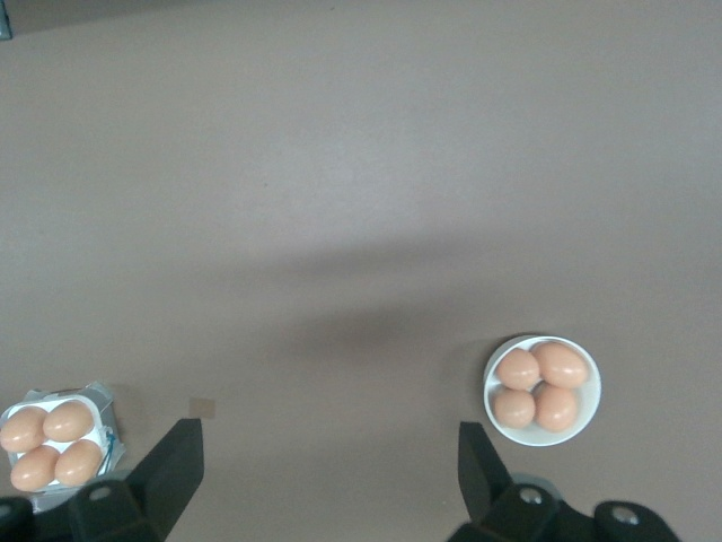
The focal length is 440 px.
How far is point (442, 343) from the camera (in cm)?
48.6
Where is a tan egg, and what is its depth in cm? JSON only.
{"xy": [34, 471], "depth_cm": 44.8}
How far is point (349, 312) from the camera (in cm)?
48.0
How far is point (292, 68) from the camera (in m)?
0.445
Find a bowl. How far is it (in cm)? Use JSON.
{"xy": [533, 435], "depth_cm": 45.7}
